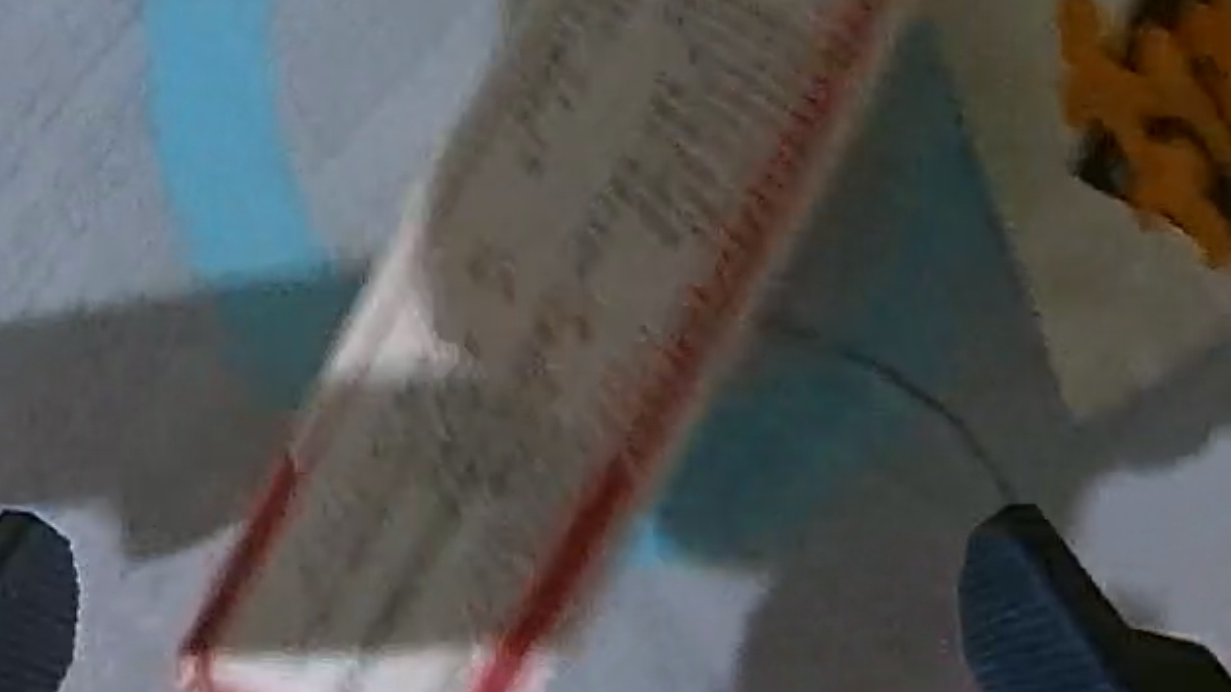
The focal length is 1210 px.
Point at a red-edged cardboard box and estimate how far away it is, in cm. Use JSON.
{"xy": [575, 287], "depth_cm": 10.8}
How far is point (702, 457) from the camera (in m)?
0.133
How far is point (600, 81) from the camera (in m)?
0.108
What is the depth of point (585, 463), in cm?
10.8
